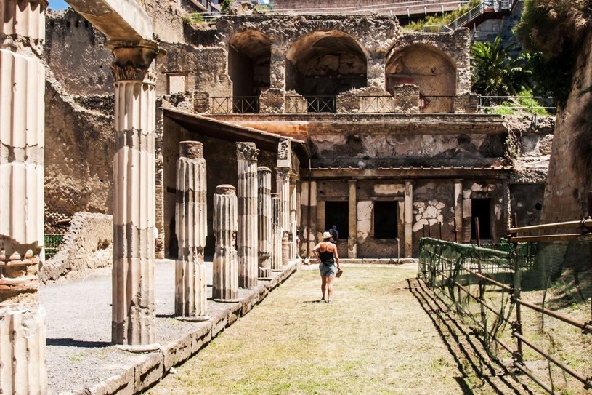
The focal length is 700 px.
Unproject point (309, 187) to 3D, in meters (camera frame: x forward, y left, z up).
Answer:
(22.22, -0.42, 0.32)

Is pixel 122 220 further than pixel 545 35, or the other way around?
pixel 545 35

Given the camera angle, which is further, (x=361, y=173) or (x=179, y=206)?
(x=361, y=173)

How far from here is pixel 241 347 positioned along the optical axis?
25.3 ft

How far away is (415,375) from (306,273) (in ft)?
38.9

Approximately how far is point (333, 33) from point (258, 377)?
21800mm

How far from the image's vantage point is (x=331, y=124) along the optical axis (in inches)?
882

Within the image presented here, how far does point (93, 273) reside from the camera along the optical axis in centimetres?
1484

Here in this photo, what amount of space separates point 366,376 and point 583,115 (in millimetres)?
11151

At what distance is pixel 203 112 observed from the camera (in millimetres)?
23078

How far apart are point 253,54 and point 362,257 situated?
11.5m

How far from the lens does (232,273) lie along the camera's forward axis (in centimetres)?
1000

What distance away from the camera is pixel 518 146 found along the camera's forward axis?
2294cm

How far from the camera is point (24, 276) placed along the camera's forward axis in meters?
3.99

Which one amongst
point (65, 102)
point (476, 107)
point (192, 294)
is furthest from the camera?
point (476, 107)

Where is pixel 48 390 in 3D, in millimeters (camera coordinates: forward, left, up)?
(4449, 1577, -1225)

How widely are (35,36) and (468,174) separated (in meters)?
19.2

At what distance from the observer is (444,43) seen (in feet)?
89.4

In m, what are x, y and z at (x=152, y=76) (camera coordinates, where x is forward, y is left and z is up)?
(6.57, 1.35, 1.13)

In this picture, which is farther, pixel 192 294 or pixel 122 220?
pixel 192 294

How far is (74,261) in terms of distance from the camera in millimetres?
13914

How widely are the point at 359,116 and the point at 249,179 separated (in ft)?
35.5

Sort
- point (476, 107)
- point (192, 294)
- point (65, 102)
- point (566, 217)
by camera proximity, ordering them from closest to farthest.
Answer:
point (192, 294), point (566, 217), point (65, 102), point (476, 107)
